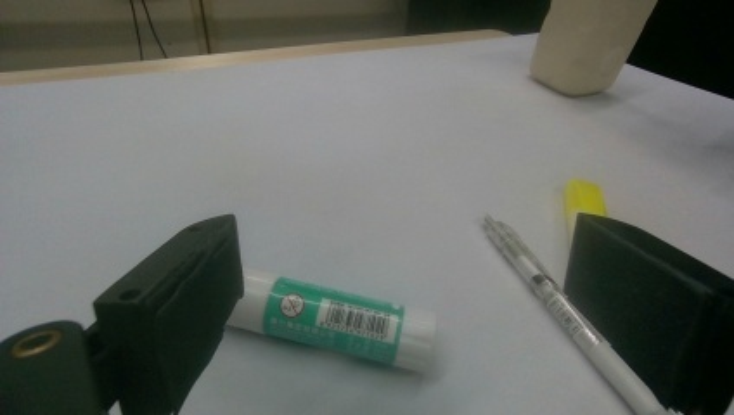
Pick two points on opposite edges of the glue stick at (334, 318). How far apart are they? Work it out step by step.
Physical size ~ 2.3 cm
Edge pixels: (327, 348), (341, 292)
Apparent size = sqrt((341 - 327)**2 + (348 - 292)**2) = 58 px
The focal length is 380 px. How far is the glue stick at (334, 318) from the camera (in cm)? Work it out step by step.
Distance from the camera = focal length * physical size / apparent size = 380 * 2.3 / 58 = 15.1 cm
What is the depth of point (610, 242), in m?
0.079
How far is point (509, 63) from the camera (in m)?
0.507
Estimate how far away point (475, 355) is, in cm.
17.4
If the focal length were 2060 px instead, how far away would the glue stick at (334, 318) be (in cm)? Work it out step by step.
Distance from the camera = focal length * physical size / apparent size = 2060 * 2.3 / 58 = 81.7 cm
